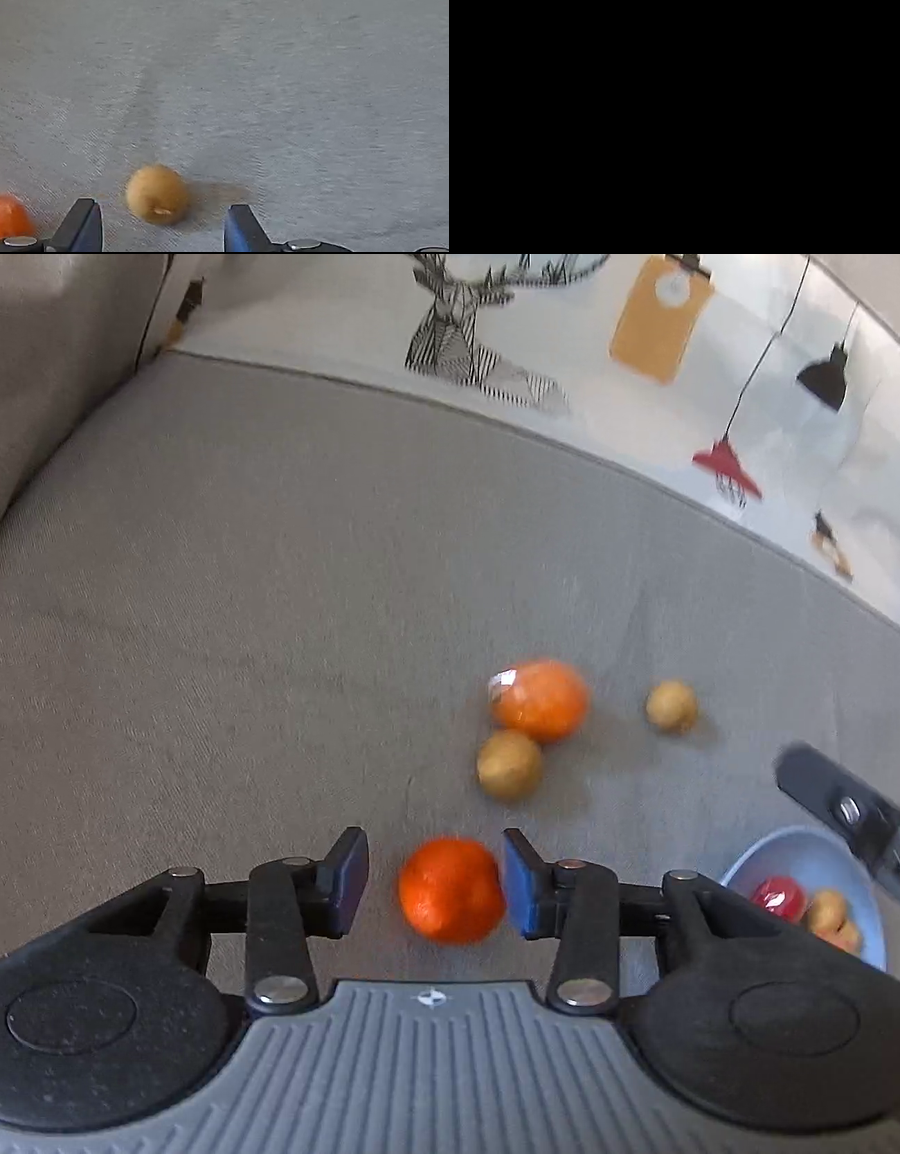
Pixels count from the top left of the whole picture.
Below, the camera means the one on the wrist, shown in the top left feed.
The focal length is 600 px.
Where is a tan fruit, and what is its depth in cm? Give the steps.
Location: (158, 194)
Opposite edges: (126, 182), (190, 208)
Span in the image = √((190 − 126)² + (208 − 182)²) = 69 px
True span ≈ 3.0 cm
Depth = focal length × true span / span in the image = 600 × 3.0 / 69 = 26.1 cm
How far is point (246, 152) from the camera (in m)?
0.271
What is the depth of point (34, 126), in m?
0.314
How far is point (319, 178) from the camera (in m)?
0.252
